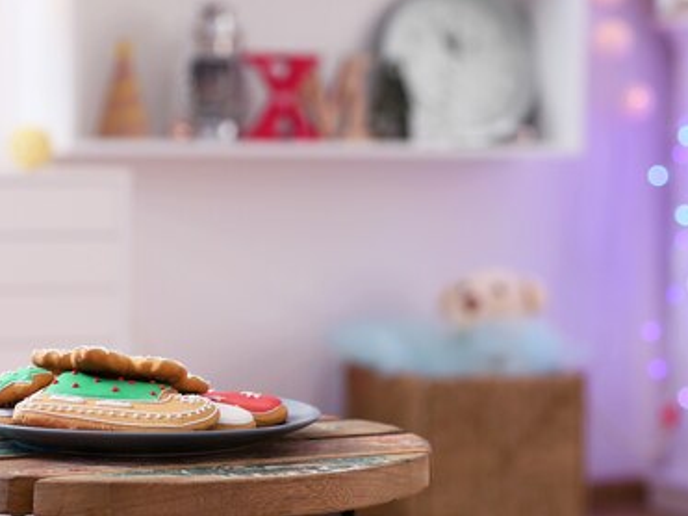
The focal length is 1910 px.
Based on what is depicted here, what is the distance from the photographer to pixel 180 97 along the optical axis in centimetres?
361

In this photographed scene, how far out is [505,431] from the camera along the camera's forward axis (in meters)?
3.66

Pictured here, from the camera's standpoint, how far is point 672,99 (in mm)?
4195

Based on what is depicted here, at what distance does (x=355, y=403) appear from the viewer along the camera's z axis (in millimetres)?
3803

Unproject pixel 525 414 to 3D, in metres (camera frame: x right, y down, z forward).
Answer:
(0.35, 0.30, 3.67)

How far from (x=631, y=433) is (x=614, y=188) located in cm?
54

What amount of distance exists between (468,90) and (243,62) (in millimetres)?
500

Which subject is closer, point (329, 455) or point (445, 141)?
point (329, 455)

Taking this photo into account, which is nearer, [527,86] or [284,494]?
[284,494]

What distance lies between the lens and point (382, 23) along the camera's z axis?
3.88 meters

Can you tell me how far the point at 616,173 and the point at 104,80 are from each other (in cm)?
118

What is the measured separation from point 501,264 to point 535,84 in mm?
398

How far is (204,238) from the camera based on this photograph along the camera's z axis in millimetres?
3801

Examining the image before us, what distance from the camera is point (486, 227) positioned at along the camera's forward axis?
4050 millimetres

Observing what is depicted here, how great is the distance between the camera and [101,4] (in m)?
3.67

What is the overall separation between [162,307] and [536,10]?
3.24ft

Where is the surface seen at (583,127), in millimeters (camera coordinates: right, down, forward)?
(491, -268, 3920)

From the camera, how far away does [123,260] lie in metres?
3.27

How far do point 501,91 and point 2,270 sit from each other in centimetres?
119

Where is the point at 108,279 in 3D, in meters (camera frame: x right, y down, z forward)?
(-0.40, 0.04, 3.27)

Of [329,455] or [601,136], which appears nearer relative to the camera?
[329,455]
